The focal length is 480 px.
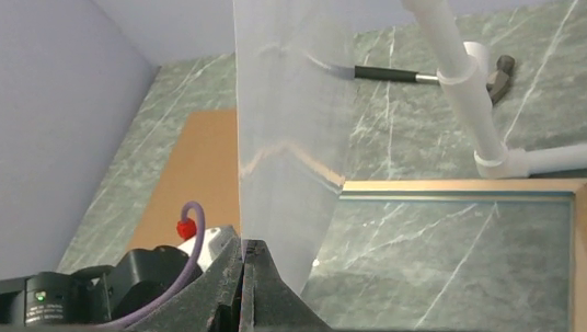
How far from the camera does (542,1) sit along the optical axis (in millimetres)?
658

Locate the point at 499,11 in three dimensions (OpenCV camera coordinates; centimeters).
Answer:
(28.4, -21.3, 68.4)

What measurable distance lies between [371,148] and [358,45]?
211mm

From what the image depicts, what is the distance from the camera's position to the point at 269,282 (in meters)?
0.103

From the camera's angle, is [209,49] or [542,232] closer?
[542,232]

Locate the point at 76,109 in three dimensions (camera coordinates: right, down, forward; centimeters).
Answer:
(-42.7, -11.2, 91.1)

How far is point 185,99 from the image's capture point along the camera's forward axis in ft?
3.075

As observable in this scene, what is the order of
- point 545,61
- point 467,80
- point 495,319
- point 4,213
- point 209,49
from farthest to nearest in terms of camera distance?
point 209,49 > point 4,213 > point 545,61 > point 495,319 > point 467,80

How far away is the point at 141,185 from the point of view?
856 mm

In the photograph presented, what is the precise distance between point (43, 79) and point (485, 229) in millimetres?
783

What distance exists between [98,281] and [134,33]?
2.385 feet

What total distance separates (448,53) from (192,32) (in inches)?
25.89

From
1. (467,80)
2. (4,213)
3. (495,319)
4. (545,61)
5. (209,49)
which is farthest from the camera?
(209,49)

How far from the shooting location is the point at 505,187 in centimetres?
53.6

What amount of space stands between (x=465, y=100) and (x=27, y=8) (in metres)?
0.779

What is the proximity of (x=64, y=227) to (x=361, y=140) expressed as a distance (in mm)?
599

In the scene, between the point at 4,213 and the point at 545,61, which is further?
the point at 4,213

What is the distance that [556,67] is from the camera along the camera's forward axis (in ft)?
1.947

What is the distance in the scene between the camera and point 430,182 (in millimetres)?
578

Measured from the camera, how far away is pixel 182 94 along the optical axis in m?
0.950

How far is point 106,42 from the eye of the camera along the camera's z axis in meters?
0.972

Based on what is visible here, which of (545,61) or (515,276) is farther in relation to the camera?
(545,61)

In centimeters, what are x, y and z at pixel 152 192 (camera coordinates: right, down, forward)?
(-25.0, 4.7, 82.6)
